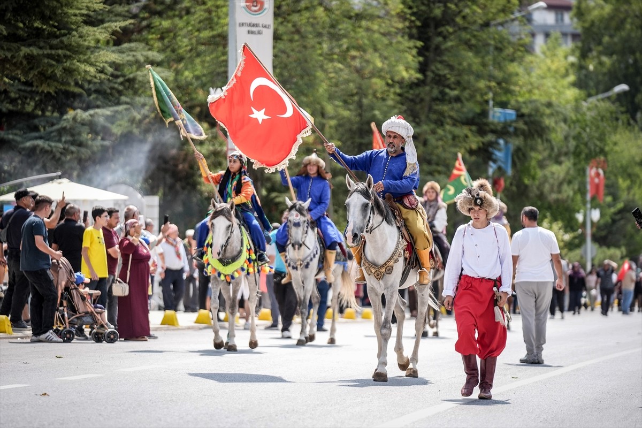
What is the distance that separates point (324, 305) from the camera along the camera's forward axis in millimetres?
22031

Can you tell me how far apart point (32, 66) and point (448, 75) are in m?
27.2

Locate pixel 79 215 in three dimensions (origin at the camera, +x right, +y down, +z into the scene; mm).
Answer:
(-3926, 22, 18875)

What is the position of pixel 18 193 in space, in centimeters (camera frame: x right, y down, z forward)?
(-475, -32, 1820)

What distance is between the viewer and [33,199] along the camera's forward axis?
19172mm

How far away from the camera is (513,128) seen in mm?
45219

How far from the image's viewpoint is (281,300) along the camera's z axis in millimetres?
21188

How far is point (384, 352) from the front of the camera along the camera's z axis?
12234 mm

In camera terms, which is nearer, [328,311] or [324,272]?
[324,272]

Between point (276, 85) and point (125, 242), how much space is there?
4.09m

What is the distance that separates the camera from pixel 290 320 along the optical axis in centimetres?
1991

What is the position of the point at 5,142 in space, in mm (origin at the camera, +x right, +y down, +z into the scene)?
(-8778, -2003, 32250)

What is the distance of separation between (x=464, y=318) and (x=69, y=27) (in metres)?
9.09

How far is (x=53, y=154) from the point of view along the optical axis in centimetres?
3231

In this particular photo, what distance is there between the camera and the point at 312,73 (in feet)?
115

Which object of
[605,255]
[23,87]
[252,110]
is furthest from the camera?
[605,255]

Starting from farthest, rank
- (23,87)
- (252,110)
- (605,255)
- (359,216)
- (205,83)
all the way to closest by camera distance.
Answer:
1. (605,255)
2. (205,83)
3. (23,87)
4. (252,110)
5. (359,216)

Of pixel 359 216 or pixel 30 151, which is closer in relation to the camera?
pixel 359 216

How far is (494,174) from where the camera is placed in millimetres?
47438

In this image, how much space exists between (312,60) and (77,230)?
17.8m

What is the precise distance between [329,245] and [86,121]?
51.2ft

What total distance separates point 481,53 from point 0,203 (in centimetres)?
2267

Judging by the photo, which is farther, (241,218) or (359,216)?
(241,218)
